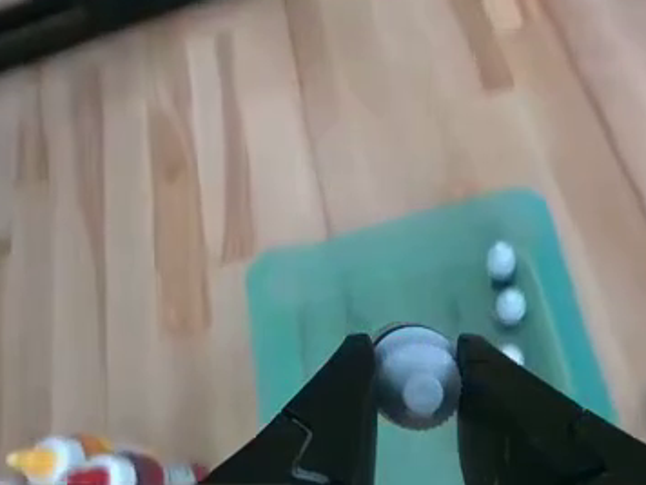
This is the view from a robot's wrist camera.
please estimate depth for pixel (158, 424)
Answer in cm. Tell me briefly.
41.9 centimetres from the camera.
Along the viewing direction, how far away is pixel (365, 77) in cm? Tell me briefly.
It's roughly 49.5 centimetres from the lens.
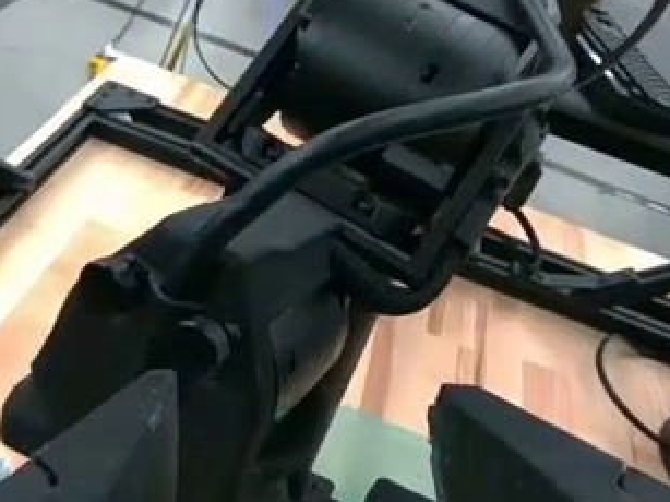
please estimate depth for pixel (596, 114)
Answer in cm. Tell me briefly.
98.1 centimetres from the camera.
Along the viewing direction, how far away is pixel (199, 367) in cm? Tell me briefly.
It's roughly 15.6 centimetres from the lens.
